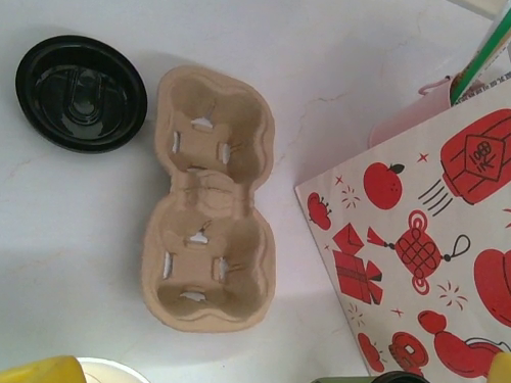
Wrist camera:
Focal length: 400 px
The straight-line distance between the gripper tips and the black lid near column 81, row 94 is 30.4 centimeters.
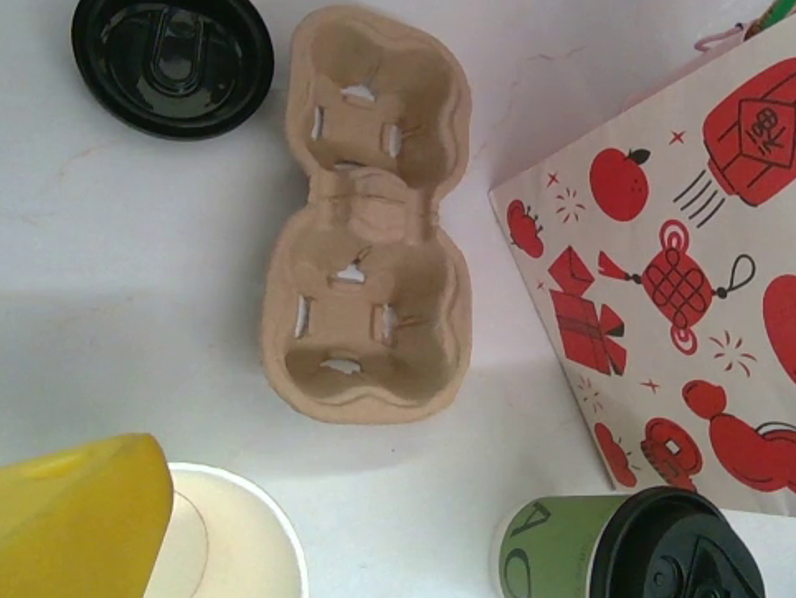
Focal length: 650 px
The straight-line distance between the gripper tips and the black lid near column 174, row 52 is 30.6 centimeters.
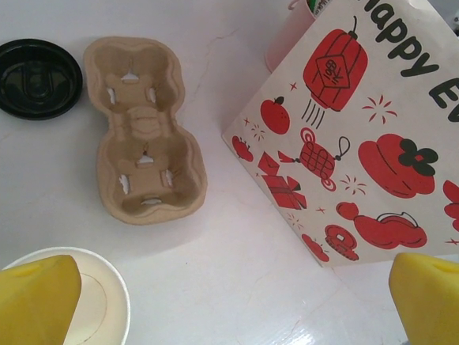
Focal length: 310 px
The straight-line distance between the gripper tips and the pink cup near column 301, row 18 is 37.0 centimeters.
